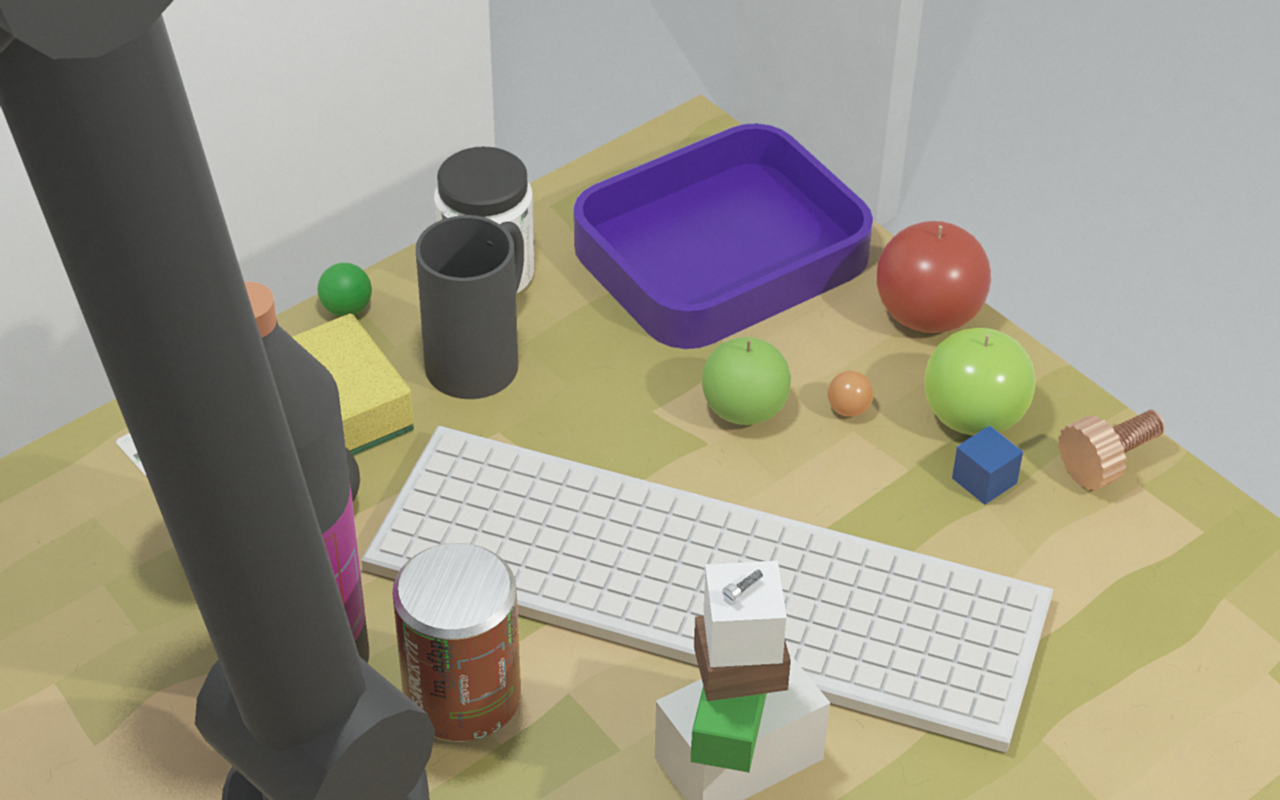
what depth is the ball at column 850, row 393 at
[A] 8.5 ft [B] 5.2 ft [C] 13.8 ft
Answer: B
The tray at column 721, row 235 is how far from the camera?
[A] 17.7 ft [B] 31.2 ft [C] 5.7 ft [D] 10.0 ft
Answer: C
Need depth of the point at column 197, row 691 from the camera.
[A] 2.0 ft [B] 4.7 ft [C] 1.3 ft [D] 3.1 ft
Answer: B
